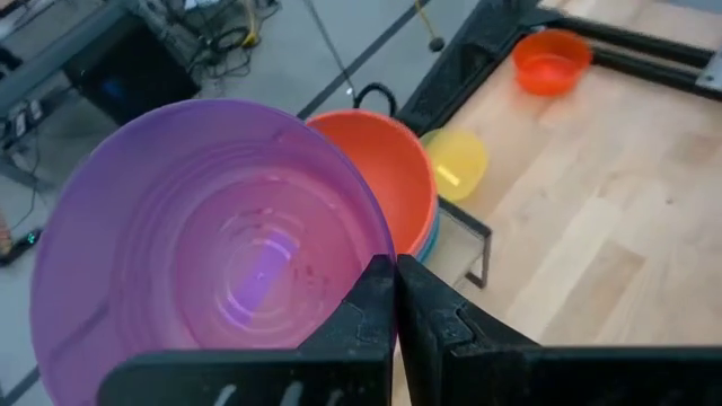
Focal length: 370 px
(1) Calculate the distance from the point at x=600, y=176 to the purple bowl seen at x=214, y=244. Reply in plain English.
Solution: Measured in 3D, the distance from the point at x=600, y=176 to the purple bowl seen at x=214, y=244 is 56.4 centimetres.
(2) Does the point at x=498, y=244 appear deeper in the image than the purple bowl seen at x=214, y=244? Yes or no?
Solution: yes
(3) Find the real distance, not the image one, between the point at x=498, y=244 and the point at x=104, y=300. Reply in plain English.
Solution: The point at x=498, y=244 and the point at x=104, y=300 are 48.3 centimetres apart.
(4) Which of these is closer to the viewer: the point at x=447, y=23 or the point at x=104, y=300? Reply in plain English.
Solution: Between the point at x=447, y=23 and the point at x=104, y=300, the one more in the foreground is the point at x=104, y=300.
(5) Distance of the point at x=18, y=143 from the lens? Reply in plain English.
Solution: Relative to the camera, the point at x=18, y=143 sits at a depth of 231.4 centimetres.
